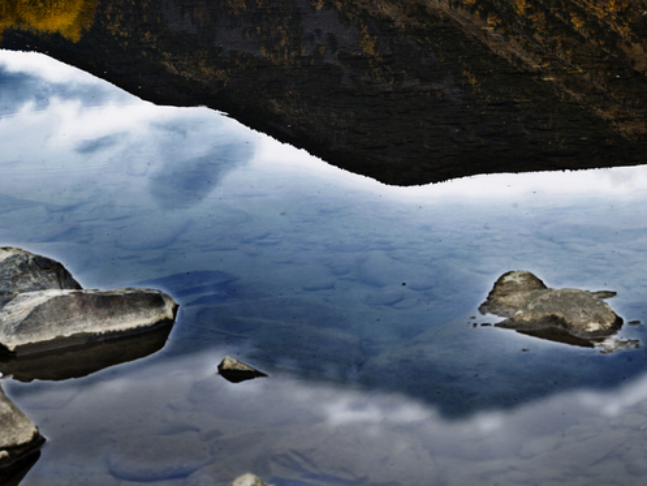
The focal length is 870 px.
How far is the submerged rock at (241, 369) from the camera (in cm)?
394.9
